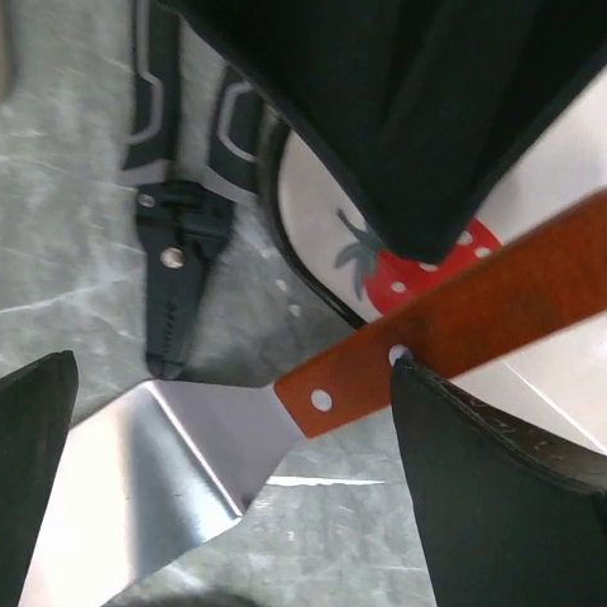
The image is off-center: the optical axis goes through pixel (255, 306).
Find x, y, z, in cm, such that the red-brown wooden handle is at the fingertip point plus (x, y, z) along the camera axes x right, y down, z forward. (7.5, -2.8, -4.2)
